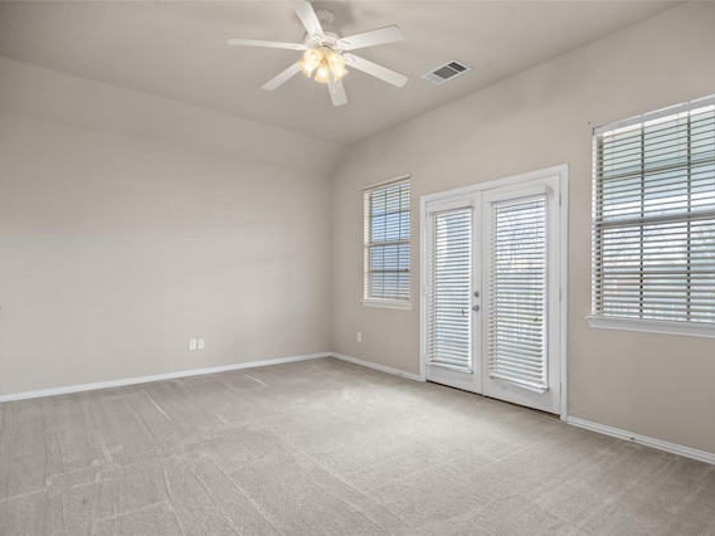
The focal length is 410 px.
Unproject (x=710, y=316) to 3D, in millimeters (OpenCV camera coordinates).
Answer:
(2406, 330, 2681)

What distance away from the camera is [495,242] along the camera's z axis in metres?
4.10

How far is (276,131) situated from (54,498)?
4.41 meters

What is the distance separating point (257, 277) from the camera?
583 centimetres

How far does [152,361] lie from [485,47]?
488 centimetres

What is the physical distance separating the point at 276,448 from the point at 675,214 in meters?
3.36

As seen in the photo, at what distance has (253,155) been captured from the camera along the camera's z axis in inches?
224

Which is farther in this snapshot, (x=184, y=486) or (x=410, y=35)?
(x=410, y=35)

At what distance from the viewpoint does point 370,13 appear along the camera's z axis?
9.75ft

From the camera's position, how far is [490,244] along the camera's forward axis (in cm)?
413

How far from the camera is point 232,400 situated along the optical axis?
4.19 metres

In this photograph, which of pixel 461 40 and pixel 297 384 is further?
pixel 297 384

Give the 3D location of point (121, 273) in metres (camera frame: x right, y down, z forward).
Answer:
(-2.71, 0.07, 4.84)

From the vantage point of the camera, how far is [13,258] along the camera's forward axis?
4.30 metres

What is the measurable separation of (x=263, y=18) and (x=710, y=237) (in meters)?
3.53

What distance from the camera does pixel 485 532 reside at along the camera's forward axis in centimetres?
200

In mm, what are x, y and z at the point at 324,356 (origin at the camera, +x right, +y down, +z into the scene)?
(-508, 1376, 6373)

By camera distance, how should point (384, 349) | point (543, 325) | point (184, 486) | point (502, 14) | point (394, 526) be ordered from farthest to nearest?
point (384, 349) > point (543, 325) > point (502, 14) > point (184, 486) > point (394, 526)

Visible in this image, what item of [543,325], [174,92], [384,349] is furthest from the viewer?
[384,349]

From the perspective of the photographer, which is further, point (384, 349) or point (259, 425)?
point (384, 349)

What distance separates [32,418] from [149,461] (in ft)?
5.47

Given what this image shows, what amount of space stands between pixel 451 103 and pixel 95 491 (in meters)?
4.55

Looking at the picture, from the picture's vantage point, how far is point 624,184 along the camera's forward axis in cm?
314
